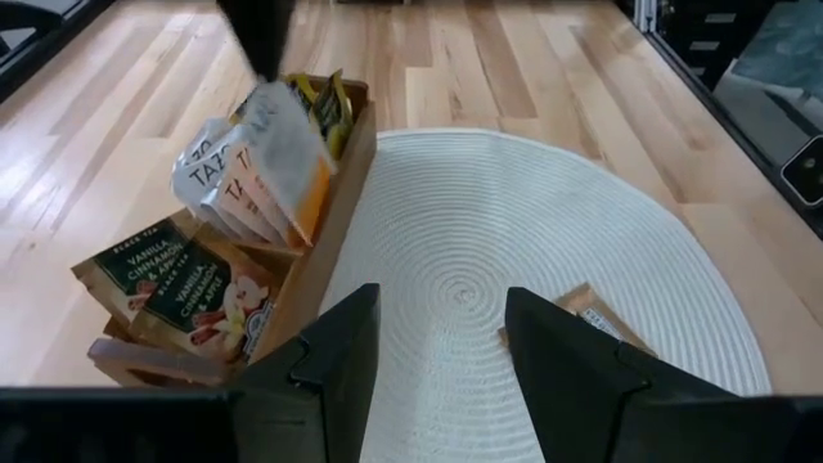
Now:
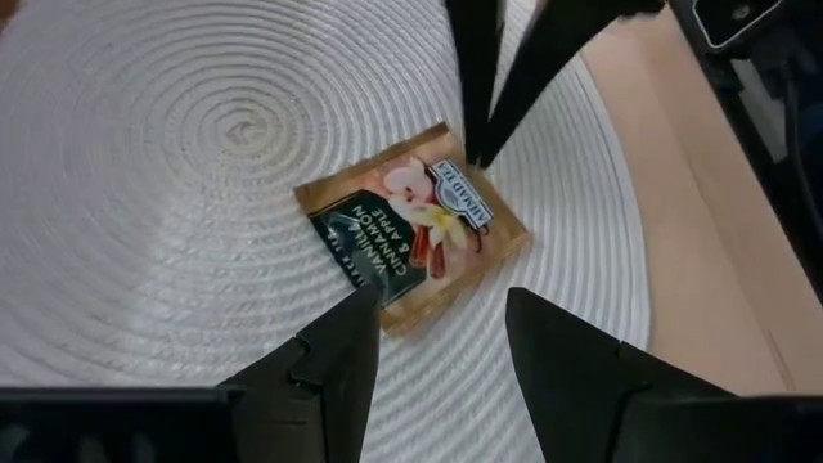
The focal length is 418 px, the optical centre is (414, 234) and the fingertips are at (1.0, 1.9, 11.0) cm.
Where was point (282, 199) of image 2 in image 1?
[490, 336]
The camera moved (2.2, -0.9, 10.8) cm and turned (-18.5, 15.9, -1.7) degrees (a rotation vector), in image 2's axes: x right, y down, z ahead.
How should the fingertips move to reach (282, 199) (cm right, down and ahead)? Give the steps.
Match in image 1: (490, 336)
Lens distortion: small
Corrected for the turn = (490, 336) rotated by (18.5, -15.9, 1.7) degrees = (371, 198)
Shift in x = 371 − 282 = 89 px
Pixels from centre = 371 − 414 = -43 px
Depth = (focal length × move right − pixels from centre × move ahead) / shift = (418 × 2.2 − (-43) × 10.8) / 89 = (919.6 − (-464.4)) / 89 = 1384 / 89 = 15.6 cm
Right of the camera = (x − centre x) × depth / focal length = (282 − 414) × 15.6 / 418 = -4.9 cm
Down from the camera = (y − centre y) × depth / focal length = (199 − 234) × 15.6 / 418 = -1.3 cm
From the fingertips = (right, down, depth) − fingertips = (-4.9, -1.3, 15.6) − (1.0, 1.9, 11.0) = (-5.9, -3.2, 4.6) cm
If I closed now, would that point be between the fingertips? no
